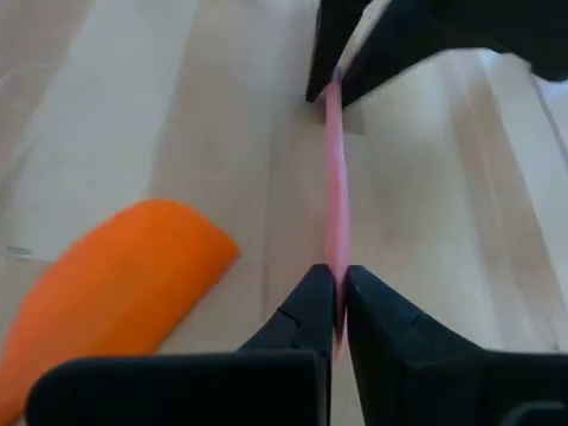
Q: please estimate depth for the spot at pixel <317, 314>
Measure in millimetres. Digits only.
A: 74
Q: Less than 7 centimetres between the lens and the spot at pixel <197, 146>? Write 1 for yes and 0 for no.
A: 0
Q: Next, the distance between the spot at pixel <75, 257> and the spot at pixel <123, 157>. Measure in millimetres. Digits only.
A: 41
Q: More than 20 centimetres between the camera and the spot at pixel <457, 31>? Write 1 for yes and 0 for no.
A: 0
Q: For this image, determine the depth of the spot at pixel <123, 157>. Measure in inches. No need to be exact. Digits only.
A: 6
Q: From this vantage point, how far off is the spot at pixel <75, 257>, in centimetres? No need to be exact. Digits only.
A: 12
